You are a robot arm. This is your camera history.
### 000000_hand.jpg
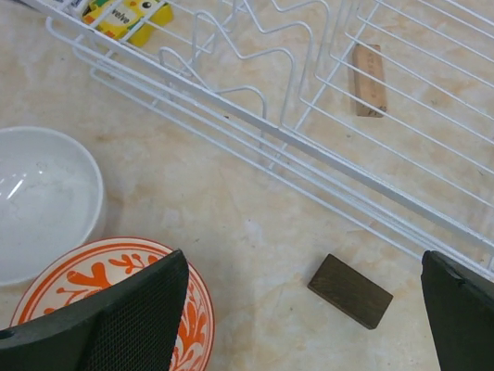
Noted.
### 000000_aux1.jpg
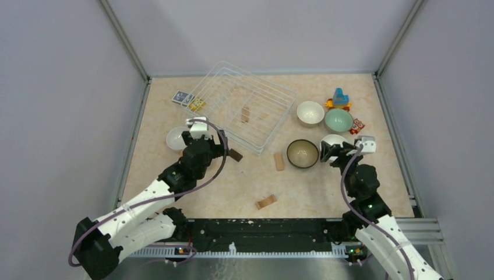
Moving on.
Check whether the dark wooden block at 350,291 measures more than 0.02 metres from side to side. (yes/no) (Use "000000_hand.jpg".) Yes.
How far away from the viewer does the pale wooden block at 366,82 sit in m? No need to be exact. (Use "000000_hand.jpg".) 0.38 metres.
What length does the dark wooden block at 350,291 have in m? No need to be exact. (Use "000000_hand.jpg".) 0.06 metres.
